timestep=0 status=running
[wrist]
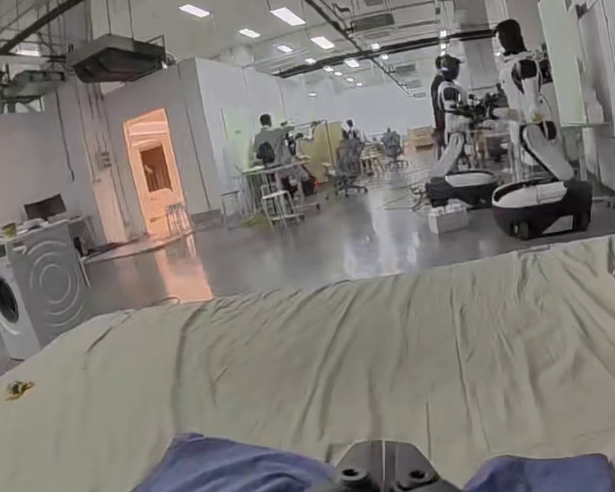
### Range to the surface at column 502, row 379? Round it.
2 ft

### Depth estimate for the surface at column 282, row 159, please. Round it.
22 ft

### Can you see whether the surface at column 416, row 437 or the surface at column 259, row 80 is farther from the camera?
the surface at column 259, row 80

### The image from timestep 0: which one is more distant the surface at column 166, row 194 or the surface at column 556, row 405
the surface at column 166, row 194

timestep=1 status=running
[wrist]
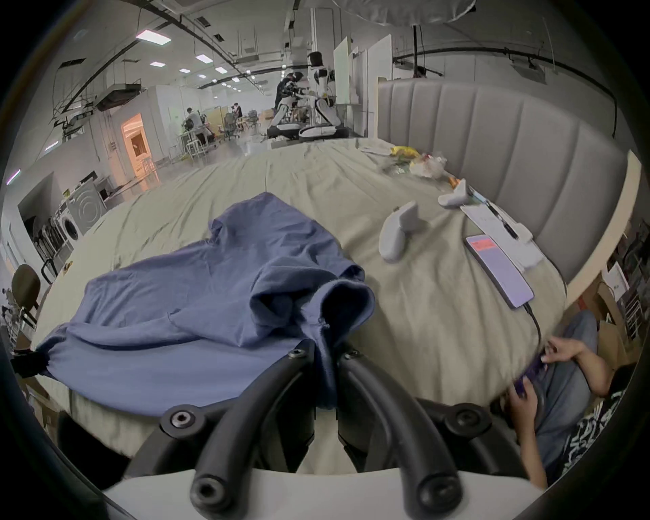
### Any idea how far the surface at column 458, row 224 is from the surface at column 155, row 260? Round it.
2 ft

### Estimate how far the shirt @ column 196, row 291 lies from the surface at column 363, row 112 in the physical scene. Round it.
13 ft

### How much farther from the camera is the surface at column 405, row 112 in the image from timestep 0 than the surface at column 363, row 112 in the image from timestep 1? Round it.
15 ft

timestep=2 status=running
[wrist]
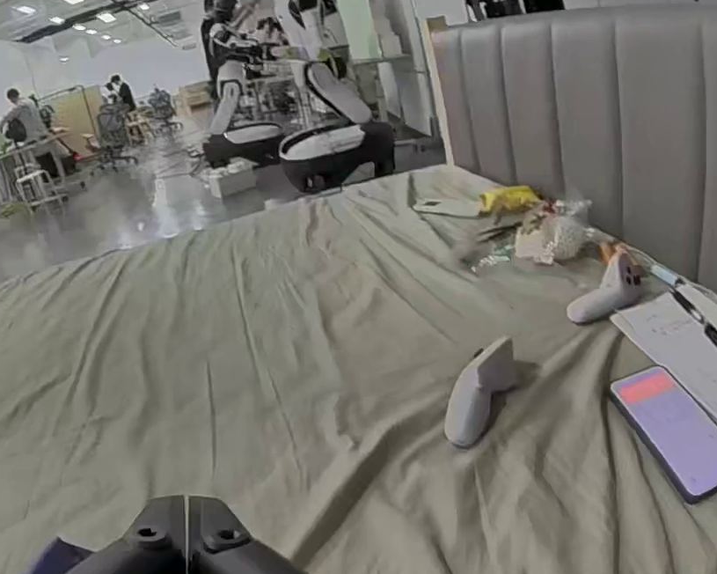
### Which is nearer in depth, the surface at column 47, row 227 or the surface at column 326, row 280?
the surface at column 326, row 280

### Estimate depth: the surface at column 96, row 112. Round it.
20 ft

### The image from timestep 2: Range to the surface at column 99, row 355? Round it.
2 ft

